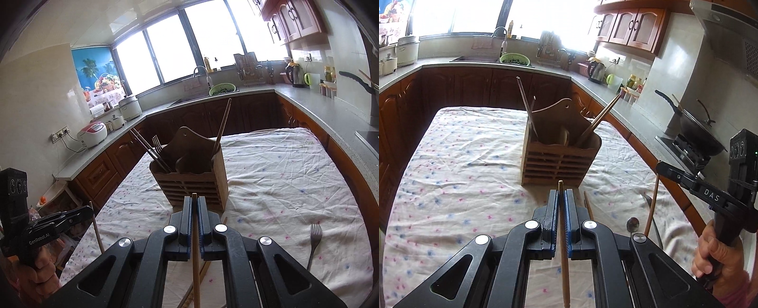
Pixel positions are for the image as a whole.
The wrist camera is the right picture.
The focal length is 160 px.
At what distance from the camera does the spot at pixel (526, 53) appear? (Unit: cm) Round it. 154 centimeters.
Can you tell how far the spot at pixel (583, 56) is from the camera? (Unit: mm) 1778 millimeters.
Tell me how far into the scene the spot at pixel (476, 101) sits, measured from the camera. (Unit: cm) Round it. 123 centimeters.
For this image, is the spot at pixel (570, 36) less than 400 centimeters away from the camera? Yep.
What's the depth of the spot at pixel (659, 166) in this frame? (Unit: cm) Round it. 20 centimeters.
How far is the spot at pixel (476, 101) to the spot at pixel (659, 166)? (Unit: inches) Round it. 59 inches.
